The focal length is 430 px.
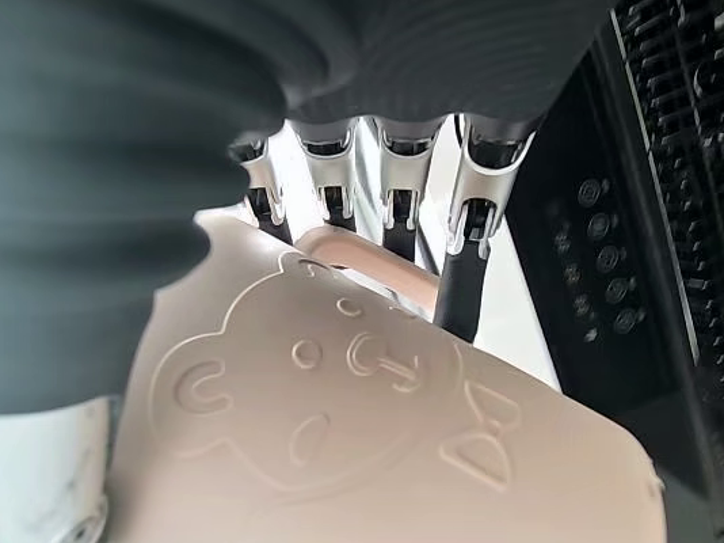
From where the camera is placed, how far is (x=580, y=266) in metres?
0.34

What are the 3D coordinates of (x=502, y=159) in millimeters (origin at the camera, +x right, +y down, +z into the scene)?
(36, -29, 113)

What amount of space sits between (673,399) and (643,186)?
18.5 centimetres

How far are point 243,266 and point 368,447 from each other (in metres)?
0.05

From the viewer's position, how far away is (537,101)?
85 millimetres

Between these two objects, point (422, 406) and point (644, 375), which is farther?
point (644, 375)

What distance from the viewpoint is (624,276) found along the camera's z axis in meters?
0.34

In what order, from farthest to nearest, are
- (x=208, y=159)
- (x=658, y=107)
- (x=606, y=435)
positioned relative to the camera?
(x=658, y=107), (x=606, y=435), (x=208, y=159)

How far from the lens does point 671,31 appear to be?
0.34 metres

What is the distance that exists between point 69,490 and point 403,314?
3.07 inches

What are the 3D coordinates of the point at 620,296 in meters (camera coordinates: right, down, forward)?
(0.207, 0.021, 0.345)

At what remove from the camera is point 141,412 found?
3.24 inches

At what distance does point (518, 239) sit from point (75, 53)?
1.044ft

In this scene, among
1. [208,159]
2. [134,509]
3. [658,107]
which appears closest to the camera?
[208,159]

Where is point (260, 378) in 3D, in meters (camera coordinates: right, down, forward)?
(-0.022, 0.023, 0.090)

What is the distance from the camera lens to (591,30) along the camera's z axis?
7.2 centimetres

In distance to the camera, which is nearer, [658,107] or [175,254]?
[175,254]

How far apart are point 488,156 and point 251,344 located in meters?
0.07

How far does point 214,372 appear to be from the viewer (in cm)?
8.9

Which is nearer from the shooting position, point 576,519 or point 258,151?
point 576,519

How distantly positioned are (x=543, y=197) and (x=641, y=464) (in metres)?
0.25

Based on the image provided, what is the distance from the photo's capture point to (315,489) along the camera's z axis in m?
0.08

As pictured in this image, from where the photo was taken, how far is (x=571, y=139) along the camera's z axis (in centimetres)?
32.3
